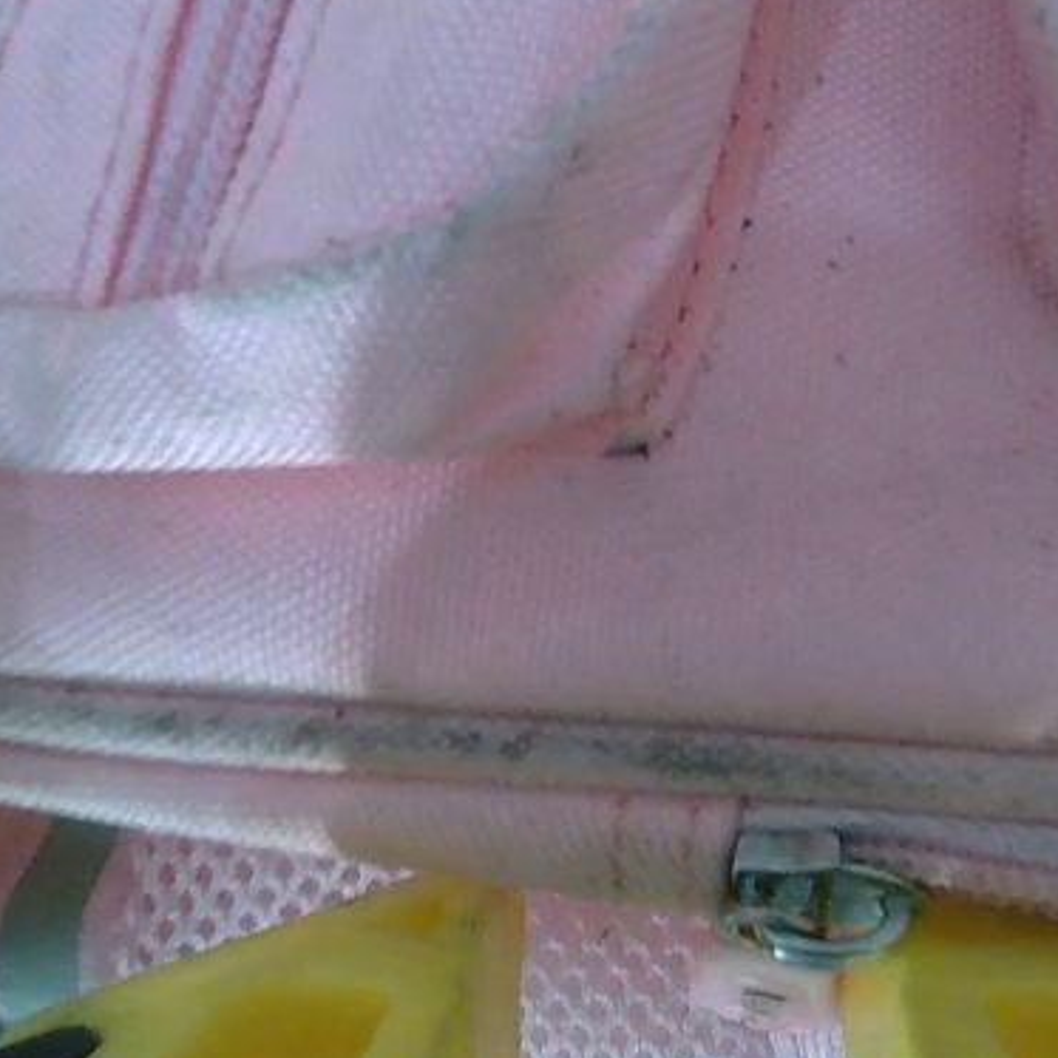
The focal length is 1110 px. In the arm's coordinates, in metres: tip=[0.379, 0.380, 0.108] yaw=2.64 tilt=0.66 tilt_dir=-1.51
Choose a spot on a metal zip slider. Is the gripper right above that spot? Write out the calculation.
Metal zip slider: at (821, 903)
Spot straight below the gripper: (688, 915)
Error right in the image ≈ 0.017 m
Error up in the image ≈ 0.007 m
Image right, in the arm's axes = (cos(yaw), sin(yaw)) = (cos(2.64), sin(2.64)) = (-0.877, 0.481)
Image up, in the arm's axes = (-sin(yaw), cos(yaw)) = (-0.481, -0.877)
Move = error right × image right + error up × image up = 0.017 × (-0.877, 0.481) + 0.007 × (-0.481, -0.877) = (-0.018, 0.002) m
New position = tip + move = (0.379, 0.380) + (-0.018, 0.002) = (0.361, 0.382) m
Distance to move = √((-0.018)² + 0.002²) = 0.018 m
Lined up (within 0.02 m)? 0.018 < 0.02, so yes
